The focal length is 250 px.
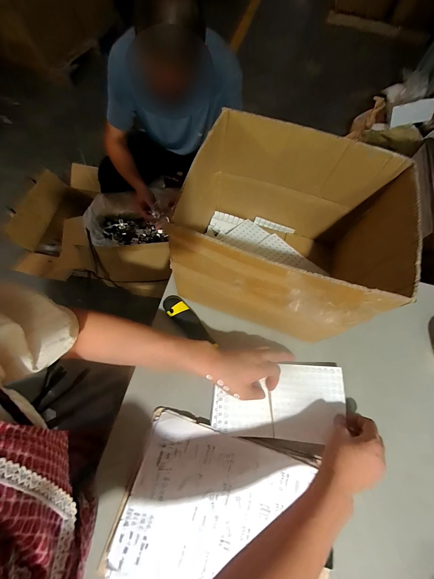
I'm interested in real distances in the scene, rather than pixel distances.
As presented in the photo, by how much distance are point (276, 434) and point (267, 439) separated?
0.057ft

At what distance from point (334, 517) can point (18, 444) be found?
341mm

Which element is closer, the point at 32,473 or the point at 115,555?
the point at 32,473

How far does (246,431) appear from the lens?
42.3cm

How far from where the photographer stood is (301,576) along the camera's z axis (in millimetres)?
240

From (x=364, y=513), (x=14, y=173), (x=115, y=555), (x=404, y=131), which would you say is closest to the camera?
(x=115, y=555)

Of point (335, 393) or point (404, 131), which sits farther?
point (404, 131)

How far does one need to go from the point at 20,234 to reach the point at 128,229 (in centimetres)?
84.3

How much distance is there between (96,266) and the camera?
952 millimetres

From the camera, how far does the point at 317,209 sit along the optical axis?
49.5 centimetres

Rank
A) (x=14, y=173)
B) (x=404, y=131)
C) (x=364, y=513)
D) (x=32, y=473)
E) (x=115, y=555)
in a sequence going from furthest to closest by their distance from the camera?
(x=14, y=173) → (x=404, y=131) → (x=364, y=513) → (x=115, y=555) → (x=32, y=473)

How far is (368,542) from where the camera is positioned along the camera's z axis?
1.340 feet

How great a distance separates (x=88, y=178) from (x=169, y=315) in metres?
1.413

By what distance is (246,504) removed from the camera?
1.270ft

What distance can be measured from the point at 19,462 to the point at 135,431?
236mm

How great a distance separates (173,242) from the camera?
13.40 inches

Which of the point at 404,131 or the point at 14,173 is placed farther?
the point at 14,173

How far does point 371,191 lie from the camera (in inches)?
16.13

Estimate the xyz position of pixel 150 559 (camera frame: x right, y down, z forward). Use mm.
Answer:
(-97, 392, 358)

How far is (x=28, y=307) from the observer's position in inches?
11.16

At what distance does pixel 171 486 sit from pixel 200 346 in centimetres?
22.7

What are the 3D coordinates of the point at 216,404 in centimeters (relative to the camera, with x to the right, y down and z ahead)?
(-0.1, 20.3, 43.5)

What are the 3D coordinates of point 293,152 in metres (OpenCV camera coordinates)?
(0.124, -0.221, 0.399)
